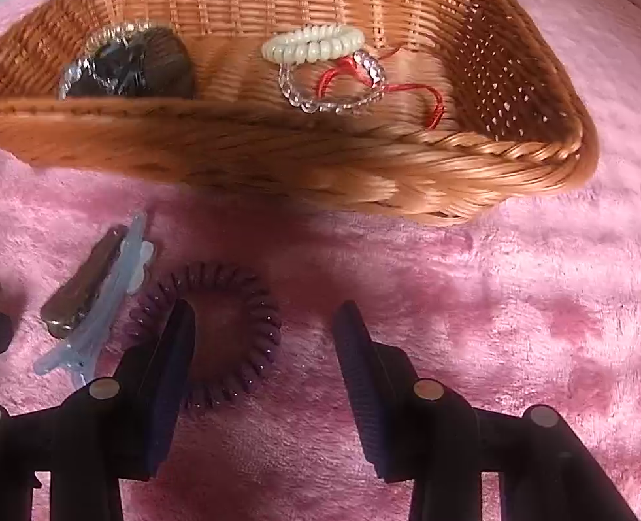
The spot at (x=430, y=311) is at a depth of five inches.
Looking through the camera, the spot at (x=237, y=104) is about four inches away.
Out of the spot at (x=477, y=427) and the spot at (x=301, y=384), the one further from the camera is the spot at (x=301, y=384).
